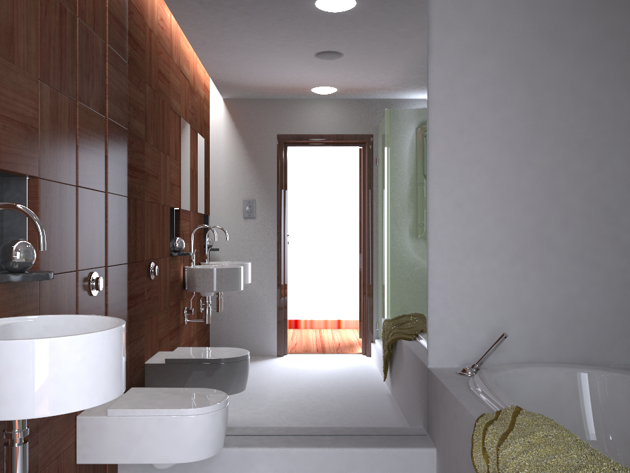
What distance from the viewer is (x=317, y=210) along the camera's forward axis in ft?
9.33

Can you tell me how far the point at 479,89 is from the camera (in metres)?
2.88

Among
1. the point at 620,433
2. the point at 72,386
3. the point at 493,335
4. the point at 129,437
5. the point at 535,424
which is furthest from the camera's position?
the point at 493,335

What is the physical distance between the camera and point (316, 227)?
285 cm

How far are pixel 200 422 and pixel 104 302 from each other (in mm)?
687

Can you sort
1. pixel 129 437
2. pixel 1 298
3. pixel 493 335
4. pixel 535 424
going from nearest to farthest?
pixel 1 298 → pixel 535 424 → pixel 129 437 → pixel 493 335

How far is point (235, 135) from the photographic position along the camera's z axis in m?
2.84

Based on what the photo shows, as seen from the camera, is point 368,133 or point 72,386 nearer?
point 72,386

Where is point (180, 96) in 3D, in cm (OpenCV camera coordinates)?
(-64, -67, 283)

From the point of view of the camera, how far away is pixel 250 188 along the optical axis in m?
2.84

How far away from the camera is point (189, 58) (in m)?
2.83

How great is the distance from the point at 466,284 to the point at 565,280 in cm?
48

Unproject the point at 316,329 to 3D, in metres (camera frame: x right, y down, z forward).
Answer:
(0.01, 0.45, 2.85)

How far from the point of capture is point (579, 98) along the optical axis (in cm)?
289

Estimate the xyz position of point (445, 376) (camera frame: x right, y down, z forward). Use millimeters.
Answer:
(587, 631, 2689)

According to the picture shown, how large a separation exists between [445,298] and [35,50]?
202 centimetres

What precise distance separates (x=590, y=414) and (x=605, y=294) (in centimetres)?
59

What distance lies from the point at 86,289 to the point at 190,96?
106cm

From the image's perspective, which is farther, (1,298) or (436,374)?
(436,374)

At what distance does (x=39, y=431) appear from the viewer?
6.25ft

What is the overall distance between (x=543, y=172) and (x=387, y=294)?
953 mm

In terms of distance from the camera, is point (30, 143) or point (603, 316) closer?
point (30, 143)

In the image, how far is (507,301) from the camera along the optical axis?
2883 millimetres
